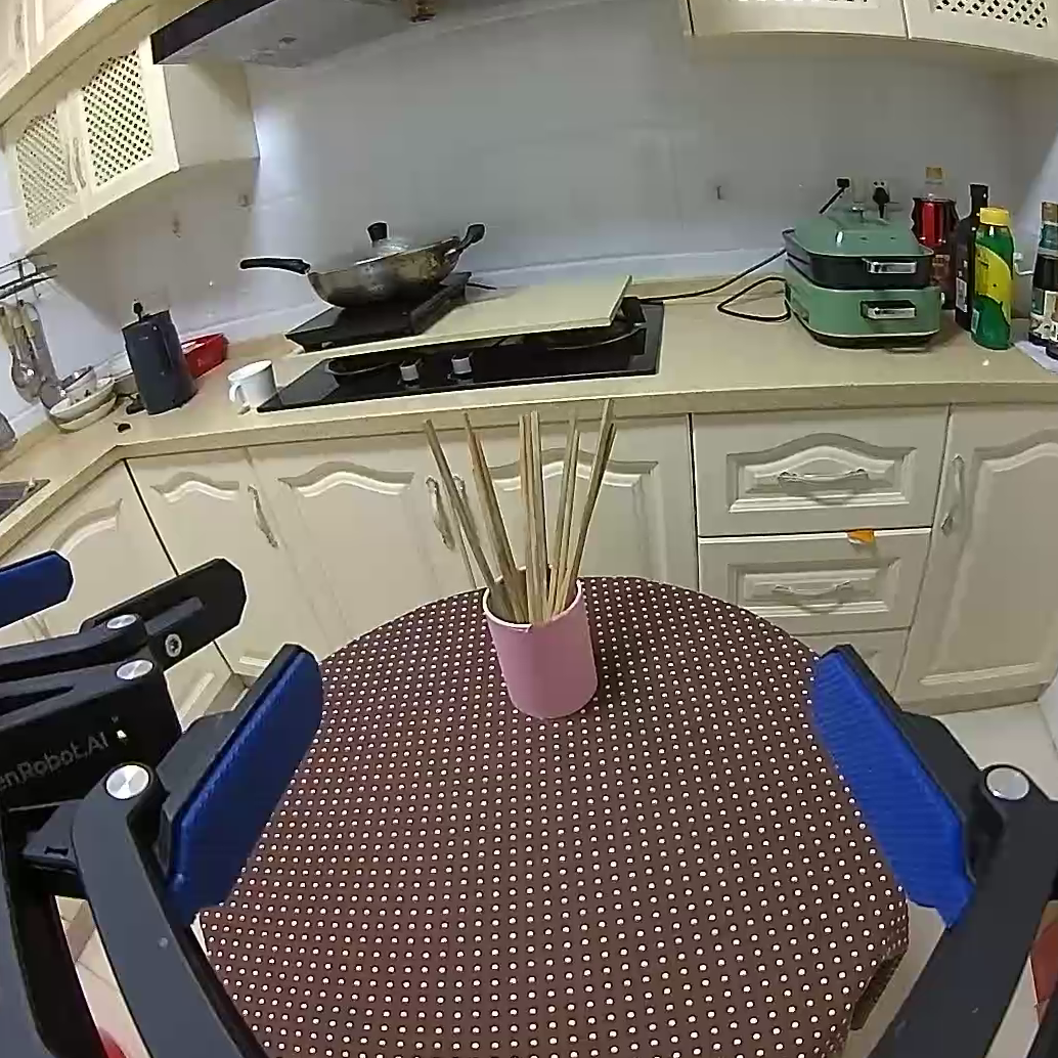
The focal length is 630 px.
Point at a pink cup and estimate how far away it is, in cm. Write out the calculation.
Position in the image: (546, 662)
Endpoints: (499, 659), (591, 642)
Apparent size = √((591 - 499)² + (659 - 642)²) = 94 px
Physical size ≈ 7.4 cm
Depth = focal length · physical size / apparent size = 630 · 7.4 / 94 = 49.6 cm
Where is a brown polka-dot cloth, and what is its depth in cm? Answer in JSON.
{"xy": [620, 917], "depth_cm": 33.2}
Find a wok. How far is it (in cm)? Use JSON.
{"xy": [399, 274], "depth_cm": 106.5}
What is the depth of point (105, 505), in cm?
108.1
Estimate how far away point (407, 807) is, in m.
0.431
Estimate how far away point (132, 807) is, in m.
0.061
